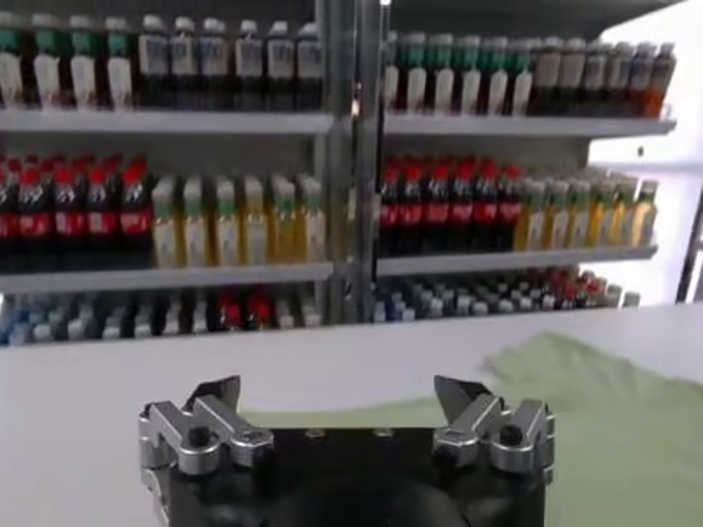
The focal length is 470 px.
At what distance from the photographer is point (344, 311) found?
1.195 metres

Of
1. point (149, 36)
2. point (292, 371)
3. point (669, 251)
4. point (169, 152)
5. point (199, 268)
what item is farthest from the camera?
point (669, 251)

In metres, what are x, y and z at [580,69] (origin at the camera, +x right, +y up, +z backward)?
(0.607, 0.516, -1.298)

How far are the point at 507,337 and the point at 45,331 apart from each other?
1028 mm

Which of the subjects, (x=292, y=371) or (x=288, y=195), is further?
(x=288, y=195)

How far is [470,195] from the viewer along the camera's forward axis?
128.6cm

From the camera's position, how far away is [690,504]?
40.8cm

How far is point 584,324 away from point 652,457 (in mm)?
299

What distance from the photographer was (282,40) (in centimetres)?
107.4

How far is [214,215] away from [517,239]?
845 mm

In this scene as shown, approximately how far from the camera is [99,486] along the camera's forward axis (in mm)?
371

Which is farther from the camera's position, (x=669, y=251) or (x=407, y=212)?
(x=669, y=251)

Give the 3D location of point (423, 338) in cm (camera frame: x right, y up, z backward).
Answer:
(9.8, -10.4, -66.0)

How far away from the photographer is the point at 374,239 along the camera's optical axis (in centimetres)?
110.3

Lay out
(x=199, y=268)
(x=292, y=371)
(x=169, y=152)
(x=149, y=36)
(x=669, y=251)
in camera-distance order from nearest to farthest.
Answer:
(x=292, y=371), (x=149, y=36), (x=199, y=268), (x=169, y=152), (x=669, y=251)

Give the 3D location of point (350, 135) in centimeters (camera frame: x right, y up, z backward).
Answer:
(-0.5, 28.4, -105.1)

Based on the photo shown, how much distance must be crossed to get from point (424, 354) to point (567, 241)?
3.146ft

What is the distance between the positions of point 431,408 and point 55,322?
1.004 m

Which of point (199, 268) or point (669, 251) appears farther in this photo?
point (669, 251)

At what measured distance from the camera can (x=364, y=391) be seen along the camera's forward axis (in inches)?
20.84

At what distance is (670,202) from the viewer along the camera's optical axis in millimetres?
2261

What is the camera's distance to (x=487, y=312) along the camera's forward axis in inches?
56.11

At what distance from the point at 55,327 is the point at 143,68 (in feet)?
2.134
